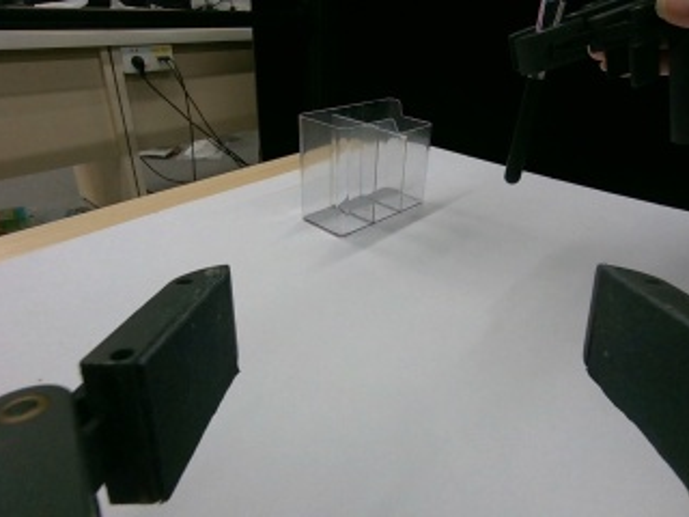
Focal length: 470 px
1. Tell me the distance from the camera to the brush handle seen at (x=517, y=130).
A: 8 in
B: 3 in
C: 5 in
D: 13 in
D
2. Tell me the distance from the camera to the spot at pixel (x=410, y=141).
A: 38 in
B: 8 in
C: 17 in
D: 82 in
C
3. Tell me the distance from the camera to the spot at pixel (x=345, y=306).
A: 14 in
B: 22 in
A
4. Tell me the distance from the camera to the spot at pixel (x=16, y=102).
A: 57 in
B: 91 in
A
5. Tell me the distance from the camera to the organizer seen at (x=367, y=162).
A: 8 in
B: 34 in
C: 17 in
C
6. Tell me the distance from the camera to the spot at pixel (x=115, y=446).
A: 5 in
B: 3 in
B
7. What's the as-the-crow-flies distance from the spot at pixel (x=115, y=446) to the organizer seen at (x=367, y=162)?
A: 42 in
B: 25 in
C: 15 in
C
